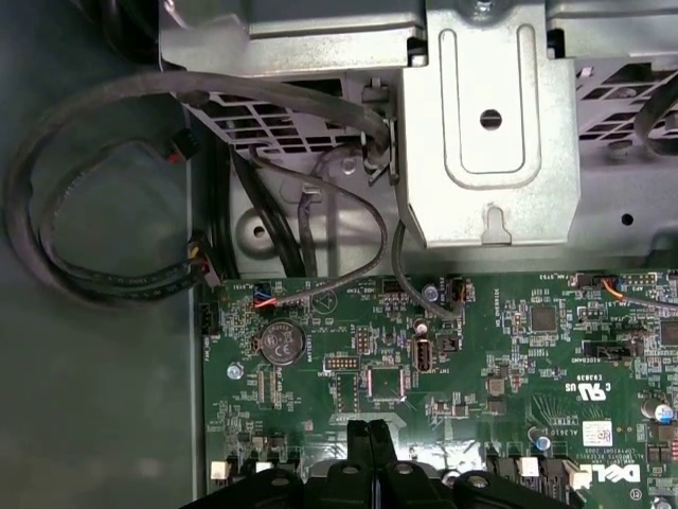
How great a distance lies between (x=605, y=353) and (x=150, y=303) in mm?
192

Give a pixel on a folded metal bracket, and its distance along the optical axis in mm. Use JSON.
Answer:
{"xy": [487, 126], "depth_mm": 119}

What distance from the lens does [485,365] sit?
19.6 centimetres

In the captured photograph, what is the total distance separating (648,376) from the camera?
0.624ft

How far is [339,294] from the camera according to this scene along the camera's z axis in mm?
201

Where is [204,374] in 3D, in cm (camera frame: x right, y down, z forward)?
(-6.5, 5.6, 20.5)

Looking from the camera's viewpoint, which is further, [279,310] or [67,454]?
[279,310]

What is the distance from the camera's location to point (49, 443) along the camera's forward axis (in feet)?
0.358

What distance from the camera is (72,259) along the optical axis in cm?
11.8

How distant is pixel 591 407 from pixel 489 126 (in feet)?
0.486

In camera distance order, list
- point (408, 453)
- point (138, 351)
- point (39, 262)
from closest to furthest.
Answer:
1. point (39, 262)
2. point (138, 351)
3. point (408, 453)

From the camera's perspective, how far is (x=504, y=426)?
19.4 cm

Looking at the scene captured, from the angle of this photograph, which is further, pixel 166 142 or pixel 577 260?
pixel 577 260

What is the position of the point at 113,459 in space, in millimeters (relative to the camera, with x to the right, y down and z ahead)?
(-74, 65, 136)

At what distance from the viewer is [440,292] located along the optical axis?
0.198m

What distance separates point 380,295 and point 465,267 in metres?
0.046

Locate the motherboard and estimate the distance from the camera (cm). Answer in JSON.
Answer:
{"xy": [477, 361], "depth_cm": 19.6}

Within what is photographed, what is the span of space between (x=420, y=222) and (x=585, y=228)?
134 millimetres

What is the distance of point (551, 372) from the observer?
0.193 meters
